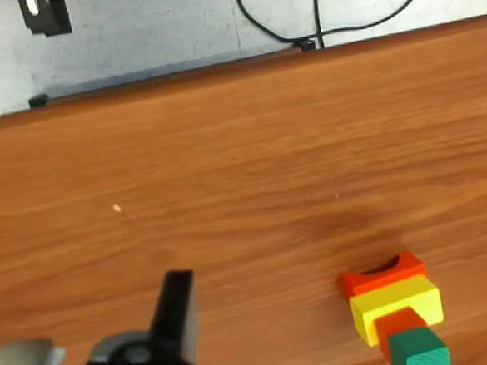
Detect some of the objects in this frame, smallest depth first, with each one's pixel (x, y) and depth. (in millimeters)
1. orange wooden block: [407, 318]; 455 mm
2. yellow wooden block: [417, 293]; 472 mm
3. orange wooden block: [405, 265]; 500 mm

